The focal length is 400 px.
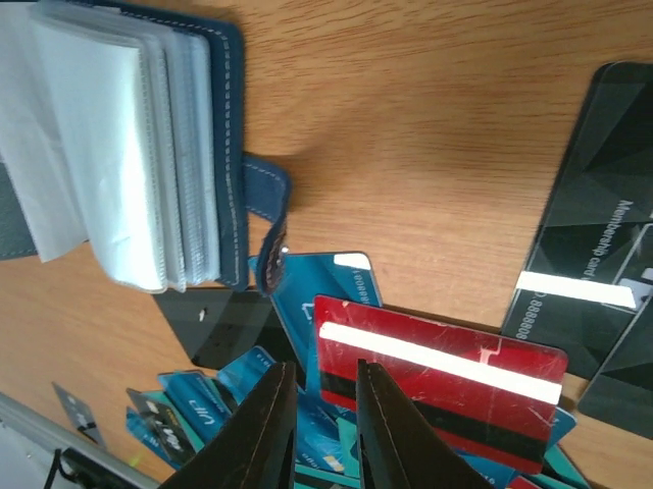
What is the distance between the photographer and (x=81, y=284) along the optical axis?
24.9 cm

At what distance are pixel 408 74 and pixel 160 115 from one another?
7.3cm

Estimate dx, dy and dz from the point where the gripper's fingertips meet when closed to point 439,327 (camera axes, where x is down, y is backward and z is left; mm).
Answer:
(-5, -38, -38)

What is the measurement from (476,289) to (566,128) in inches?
2.03

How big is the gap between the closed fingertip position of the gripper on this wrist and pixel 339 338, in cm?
6.1

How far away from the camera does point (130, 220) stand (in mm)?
140

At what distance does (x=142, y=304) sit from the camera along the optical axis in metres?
0.224

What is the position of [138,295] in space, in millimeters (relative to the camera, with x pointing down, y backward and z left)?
(30, -221, 103)

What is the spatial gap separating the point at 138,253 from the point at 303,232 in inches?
2.41

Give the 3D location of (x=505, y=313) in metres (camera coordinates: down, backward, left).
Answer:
(0.022, -0.121, -0.055)

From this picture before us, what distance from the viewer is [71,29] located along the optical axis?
0.387 feet

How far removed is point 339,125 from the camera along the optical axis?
0.379ft

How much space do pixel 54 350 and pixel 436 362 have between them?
33.9 centimetres

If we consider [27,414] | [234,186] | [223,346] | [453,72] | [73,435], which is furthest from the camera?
[27,414]

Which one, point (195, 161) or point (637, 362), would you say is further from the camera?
point (195, 161)

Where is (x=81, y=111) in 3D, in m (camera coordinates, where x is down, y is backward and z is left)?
(-0.043, -0.130, 0.079)

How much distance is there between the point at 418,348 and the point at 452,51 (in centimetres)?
9.4

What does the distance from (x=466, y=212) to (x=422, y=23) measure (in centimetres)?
4.9

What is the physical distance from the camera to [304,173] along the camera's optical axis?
129 mm

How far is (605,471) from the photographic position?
13.2 centimetres

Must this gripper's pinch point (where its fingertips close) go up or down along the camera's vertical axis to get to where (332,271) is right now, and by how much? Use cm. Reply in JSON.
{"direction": "up", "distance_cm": 2.3}

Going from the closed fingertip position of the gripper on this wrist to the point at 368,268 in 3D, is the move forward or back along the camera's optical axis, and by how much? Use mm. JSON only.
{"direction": "forward", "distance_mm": 40}

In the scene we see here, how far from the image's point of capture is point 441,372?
0.139 m

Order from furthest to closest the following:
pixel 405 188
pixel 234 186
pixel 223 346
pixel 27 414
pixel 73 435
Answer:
pixel 27 414 > pixel 73 435 > pixel 223 346 > pixel 234 186 > pixel 405 188

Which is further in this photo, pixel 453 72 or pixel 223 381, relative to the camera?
pixel 223 381

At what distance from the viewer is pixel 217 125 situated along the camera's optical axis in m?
0.128

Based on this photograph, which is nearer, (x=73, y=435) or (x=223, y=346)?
(x=223, y=346)
